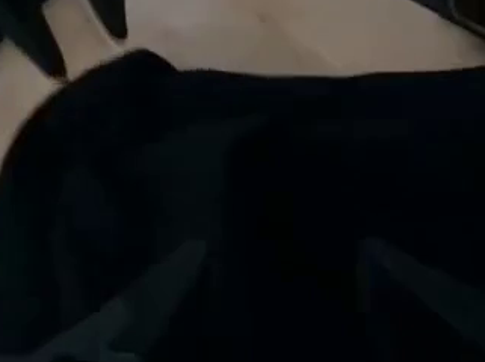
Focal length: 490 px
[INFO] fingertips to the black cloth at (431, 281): 3 centimetres.
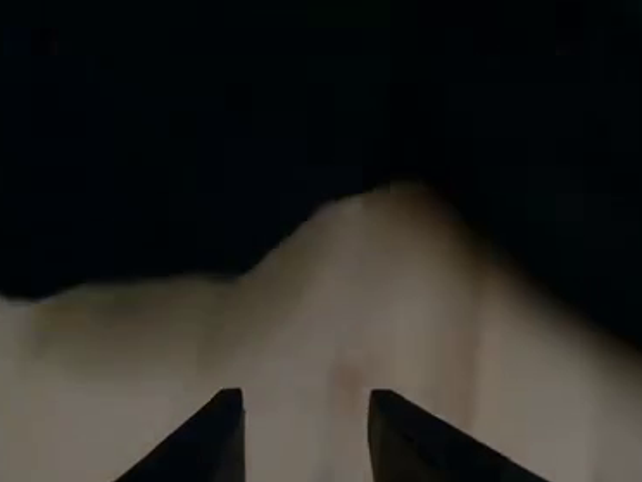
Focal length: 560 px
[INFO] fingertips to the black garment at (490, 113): 14 centimetres.
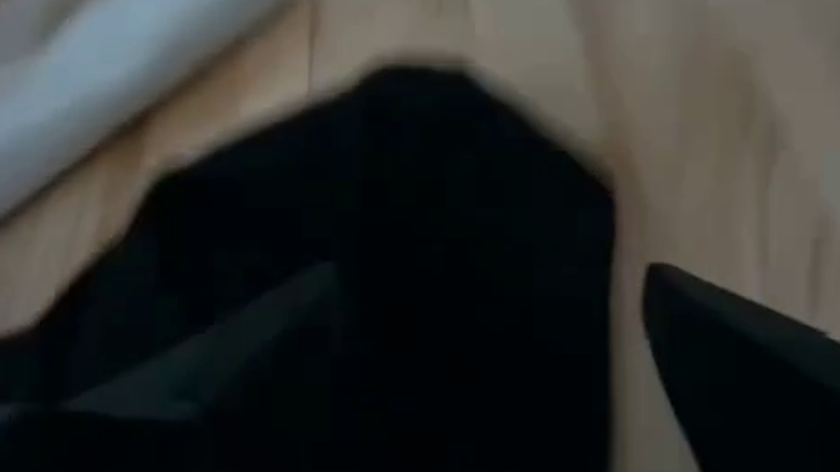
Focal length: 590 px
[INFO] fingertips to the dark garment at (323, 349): 4 centimetres.
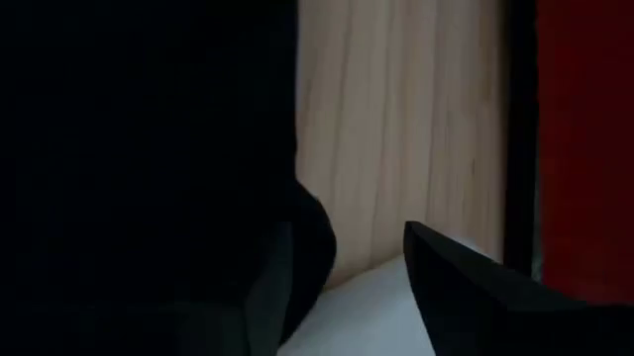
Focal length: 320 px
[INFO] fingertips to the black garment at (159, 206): 8 centimetres.
